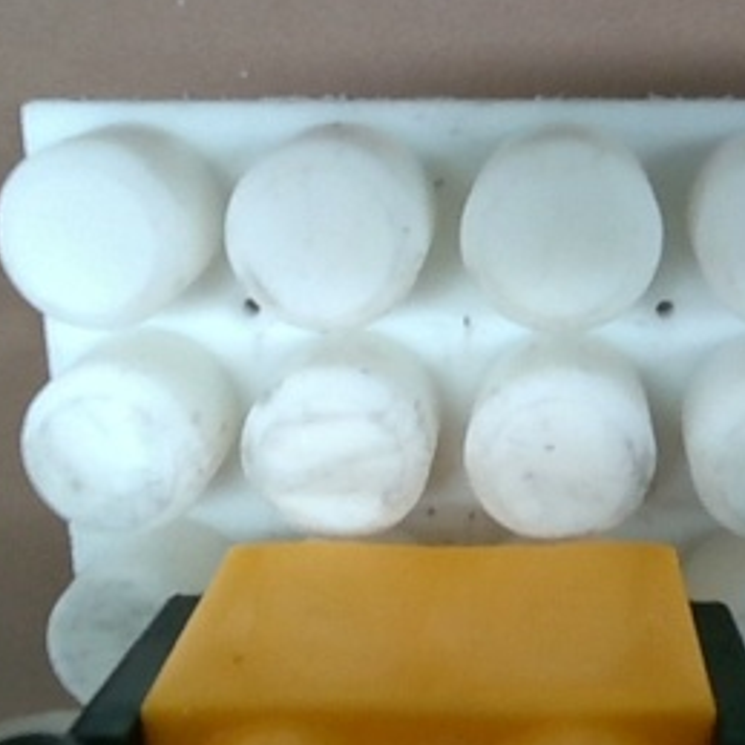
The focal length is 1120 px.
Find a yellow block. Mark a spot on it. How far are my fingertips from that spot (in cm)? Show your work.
Where the fingertips would meet: pixel (448, 649), depth: about 16.4 cm
Yellow block: pixel (427, 717), depth: about 11.7 cm
Ahead = object depth - fingertip depth = 11.7 - 16.4 = -4.7 cm
Right of the fingertips: about 0.1 cm
Down from the fingertips: about -1.1 cm
Total distance = sqrt(ahead^2 + right^2 + down^2) = sqrt((-4.7)^2 + 0.1^2 + (-1.1)^2) = 4.8 cm
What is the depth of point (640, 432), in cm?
15.9
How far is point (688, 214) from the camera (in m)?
0.164
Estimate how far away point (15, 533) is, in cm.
18.9
